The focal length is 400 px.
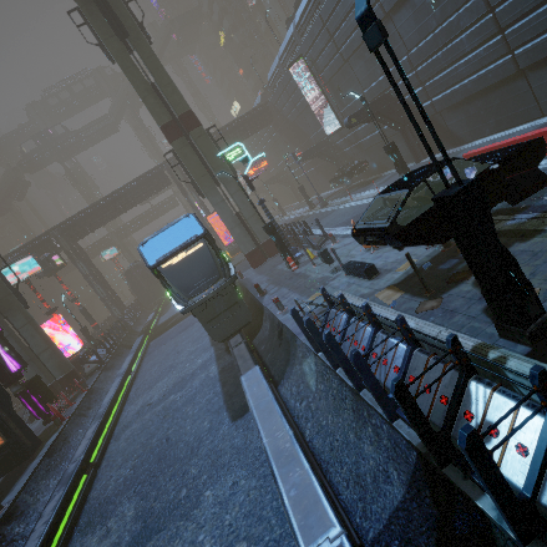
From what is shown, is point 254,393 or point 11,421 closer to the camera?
point 254,393

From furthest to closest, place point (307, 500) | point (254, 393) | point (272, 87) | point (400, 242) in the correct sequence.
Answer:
point (272, 87), point (254, 393), point (400, 242), point (307, 500)

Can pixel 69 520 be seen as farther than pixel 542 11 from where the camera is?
No

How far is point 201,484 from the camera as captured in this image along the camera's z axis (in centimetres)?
970

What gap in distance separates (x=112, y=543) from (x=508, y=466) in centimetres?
955

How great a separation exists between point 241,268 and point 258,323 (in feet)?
42.5

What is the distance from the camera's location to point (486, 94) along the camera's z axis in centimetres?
1873

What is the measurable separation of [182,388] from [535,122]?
19.1m

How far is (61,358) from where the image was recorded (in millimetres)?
23714

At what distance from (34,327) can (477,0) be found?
27.3 m

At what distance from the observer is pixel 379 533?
18.4ft

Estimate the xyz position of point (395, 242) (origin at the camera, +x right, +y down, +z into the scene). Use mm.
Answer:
(2383, -613, 7596)

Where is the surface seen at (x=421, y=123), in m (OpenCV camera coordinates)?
(9.33, -9.39, 24.21)

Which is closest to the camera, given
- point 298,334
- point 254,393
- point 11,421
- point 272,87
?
point 254,393

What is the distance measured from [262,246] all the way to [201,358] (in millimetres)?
8966

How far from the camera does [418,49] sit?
2057cm

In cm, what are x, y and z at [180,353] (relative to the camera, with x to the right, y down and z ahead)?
(-511, 438, 2255)

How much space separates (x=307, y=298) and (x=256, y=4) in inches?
2486

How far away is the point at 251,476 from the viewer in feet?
28.8

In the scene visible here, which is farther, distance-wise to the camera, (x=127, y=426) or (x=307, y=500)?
(x=127, y=426)

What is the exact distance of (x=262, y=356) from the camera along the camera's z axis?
47.4ft

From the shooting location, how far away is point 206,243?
1727 centimetres

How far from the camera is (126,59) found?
2283 cm
